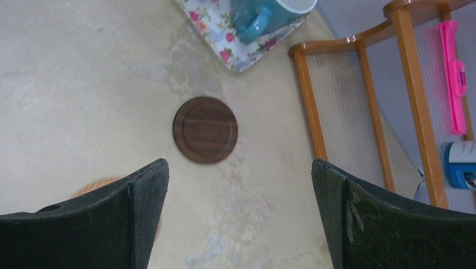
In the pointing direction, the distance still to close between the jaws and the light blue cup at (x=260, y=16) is 19.4 cm.
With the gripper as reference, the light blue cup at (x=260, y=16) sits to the right.
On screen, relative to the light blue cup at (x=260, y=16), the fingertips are lower.
